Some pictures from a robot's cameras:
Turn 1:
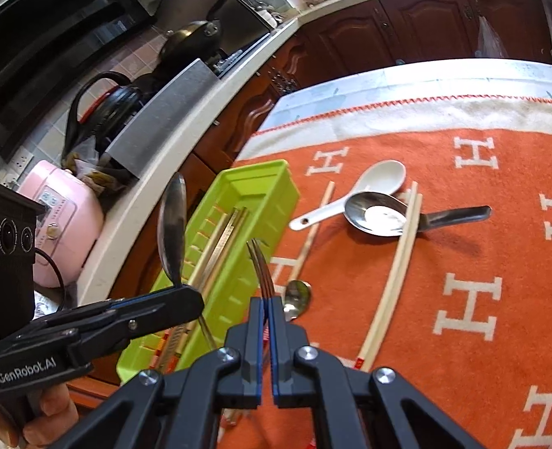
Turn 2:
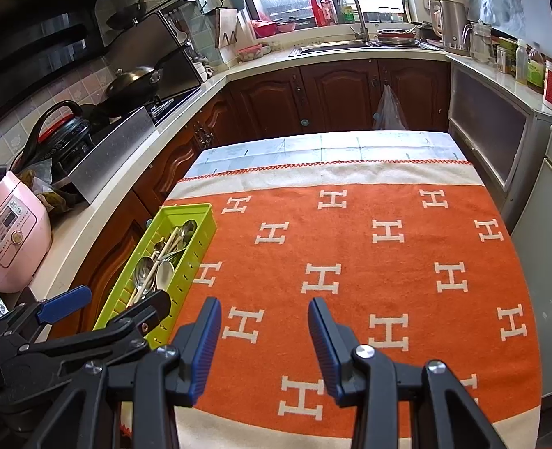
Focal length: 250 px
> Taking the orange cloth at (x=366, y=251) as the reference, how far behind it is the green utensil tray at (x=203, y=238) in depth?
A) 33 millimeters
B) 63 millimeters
B
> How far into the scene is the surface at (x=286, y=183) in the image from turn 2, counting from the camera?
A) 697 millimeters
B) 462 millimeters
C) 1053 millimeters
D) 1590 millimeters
B
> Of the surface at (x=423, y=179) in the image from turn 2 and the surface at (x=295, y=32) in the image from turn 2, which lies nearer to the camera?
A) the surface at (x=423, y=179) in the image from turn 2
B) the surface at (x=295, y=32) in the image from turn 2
A
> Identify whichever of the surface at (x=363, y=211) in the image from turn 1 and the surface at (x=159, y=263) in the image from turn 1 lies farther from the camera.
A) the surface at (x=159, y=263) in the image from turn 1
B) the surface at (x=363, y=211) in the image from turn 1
A
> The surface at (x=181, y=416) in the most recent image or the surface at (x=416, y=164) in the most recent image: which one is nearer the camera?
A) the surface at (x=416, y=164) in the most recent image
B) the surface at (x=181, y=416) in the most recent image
B
